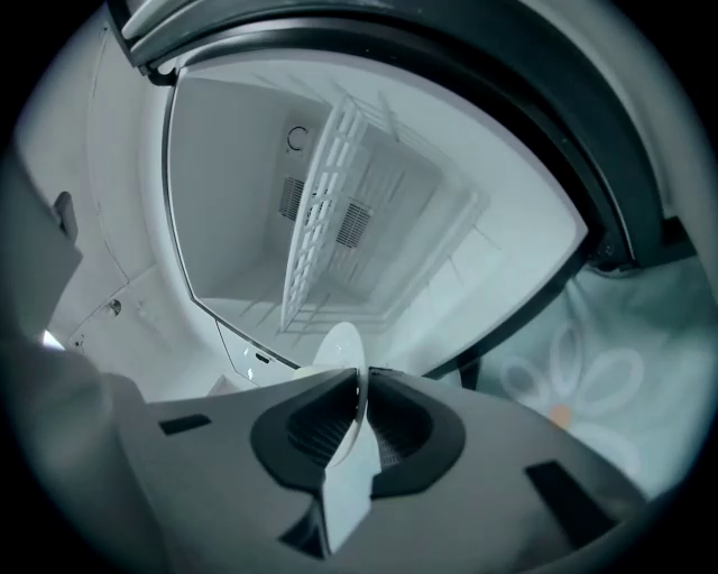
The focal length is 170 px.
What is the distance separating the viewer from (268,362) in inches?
42.45

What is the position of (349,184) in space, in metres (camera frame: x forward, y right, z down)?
(0.278, -0.018, -0.182)

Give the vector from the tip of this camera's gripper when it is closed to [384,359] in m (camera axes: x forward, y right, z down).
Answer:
(0.205, 0.055, 0.091)

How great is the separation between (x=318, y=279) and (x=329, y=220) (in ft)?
0.648

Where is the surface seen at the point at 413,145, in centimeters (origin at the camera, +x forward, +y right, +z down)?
(18.3, 7.2, -18.9)

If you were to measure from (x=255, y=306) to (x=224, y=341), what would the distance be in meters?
1.322

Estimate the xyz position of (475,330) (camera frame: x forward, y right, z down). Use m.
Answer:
(0.154, 0.121, 0.047)

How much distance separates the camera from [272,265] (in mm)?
398

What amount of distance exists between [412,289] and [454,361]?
193 mm

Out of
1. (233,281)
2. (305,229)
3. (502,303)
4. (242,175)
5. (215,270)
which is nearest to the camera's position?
(502,303)

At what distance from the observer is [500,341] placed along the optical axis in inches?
5.75

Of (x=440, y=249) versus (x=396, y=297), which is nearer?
(x=440, y=249)

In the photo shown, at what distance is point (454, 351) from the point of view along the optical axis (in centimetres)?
16.9

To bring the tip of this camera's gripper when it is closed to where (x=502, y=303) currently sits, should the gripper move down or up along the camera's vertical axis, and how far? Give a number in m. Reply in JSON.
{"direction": "up", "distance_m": 0.036}

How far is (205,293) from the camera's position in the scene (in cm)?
27.3

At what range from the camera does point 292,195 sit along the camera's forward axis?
1.029ft

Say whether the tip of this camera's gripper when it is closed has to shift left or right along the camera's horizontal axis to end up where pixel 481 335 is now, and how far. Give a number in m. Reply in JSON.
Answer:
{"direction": "right", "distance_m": 0.130}

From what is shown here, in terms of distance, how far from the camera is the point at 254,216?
0.313m

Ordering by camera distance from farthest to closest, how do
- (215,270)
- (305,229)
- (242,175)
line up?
1. (215,270)
2. (242,175)
3. (305,229)

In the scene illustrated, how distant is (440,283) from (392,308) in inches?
6.89

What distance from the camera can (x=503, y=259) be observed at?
0.471 ft

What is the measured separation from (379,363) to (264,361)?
3.695ft

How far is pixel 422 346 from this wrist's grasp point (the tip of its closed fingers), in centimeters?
15.9

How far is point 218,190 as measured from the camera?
0.200 metres

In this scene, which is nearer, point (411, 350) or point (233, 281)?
point (411, 350)

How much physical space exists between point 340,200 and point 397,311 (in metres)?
0.266

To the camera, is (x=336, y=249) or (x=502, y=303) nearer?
(x=502, y=303)
